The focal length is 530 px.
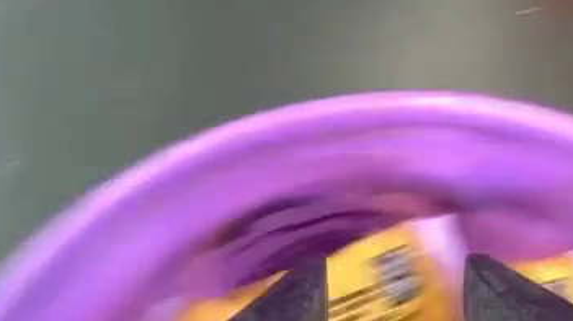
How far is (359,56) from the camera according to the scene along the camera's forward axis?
19.2cm

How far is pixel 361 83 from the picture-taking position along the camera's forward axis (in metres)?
0.190

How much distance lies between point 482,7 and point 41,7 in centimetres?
15.8

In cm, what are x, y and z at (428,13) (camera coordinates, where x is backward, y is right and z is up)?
(-19.3, 5.2, 5.4)

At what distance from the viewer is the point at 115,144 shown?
192mm

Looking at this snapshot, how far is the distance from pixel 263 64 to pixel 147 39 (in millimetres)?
42

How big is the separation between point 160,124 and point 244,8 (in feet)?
0.167

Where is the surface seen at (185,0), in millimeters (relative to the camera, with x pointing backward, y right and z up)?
(-198, -35, 57)

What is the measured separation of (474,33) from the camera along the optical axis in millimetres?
191

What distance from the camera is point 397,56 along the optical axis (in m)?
0.191

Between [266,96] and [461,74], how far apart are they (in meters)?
0.070

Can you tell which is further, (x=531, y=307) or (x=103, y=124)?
(x=103, y=124)

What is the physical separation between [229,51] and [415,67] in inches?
2.63

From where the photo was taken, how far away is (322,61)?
0.631ft

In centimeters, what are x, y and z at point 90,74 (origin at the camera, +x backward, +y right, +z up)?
(-19.6, -6.8, 3.0)

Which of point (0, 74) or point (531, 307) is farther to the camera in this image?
point (0, 74)

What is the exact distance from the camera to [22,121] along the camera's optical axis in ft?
0.641

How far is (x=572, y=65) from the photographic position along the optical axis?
0.187 metres

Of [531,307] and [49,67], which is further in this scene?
[49,67]

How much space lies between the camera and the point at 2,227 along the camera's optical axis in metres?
0.191
